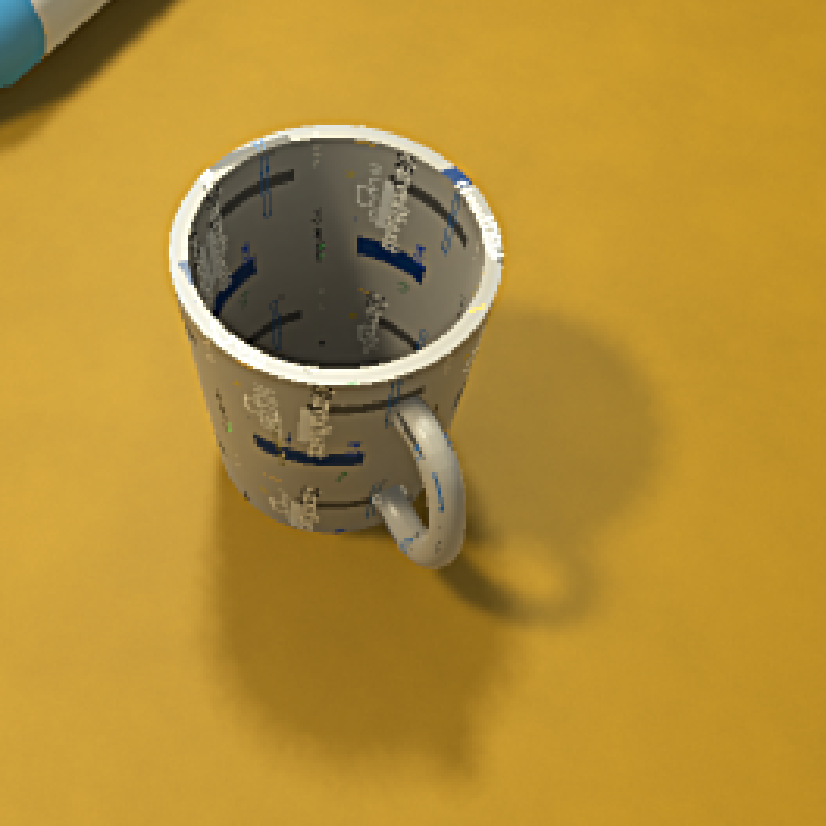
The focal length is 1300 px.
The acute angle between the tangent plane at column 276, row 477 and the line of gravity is 5 degrees.
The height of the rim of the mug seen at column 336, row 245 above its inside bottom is 0.093 m.
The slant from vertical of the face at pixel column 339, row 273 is 5 degrees.
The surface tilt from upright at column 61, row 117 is 90 degrees.
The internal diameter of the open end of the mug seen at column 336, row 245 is 0.079 m.
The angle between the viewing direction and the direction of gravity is 32 degrees.
